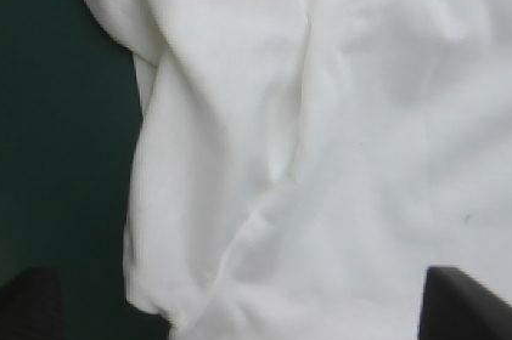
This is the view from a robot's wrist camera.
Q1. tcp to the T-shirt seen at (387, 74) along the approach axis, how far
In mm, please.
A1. about 181 mm

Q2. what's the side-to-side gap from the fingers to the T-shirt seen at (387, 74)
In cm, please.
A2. 7.0 cm to the right

